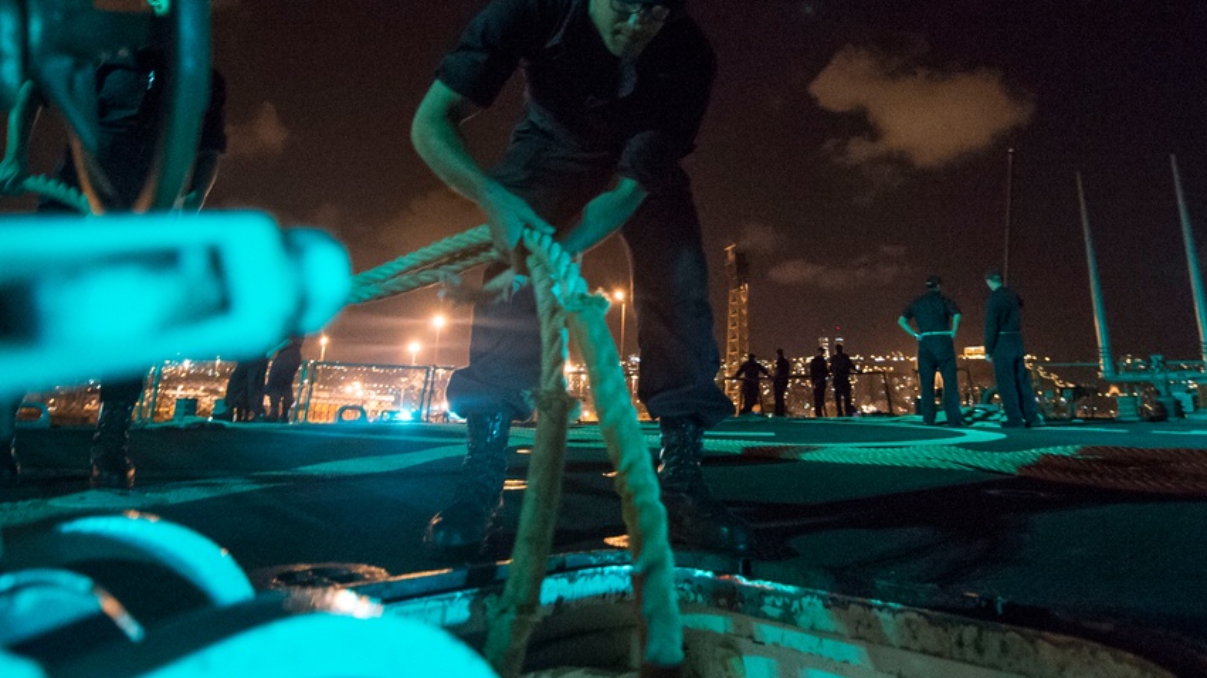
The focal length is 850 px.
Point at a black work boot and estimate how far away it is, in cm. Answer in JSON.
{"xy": [694, 492], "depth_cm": 182.4}
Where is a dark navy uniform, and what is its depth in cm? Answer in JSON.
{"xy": [582, 166], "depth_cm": 197.6}
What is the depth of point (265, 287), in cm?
65.5
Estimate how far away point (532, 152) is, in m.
1.973
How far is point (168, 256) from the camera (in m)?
0.641
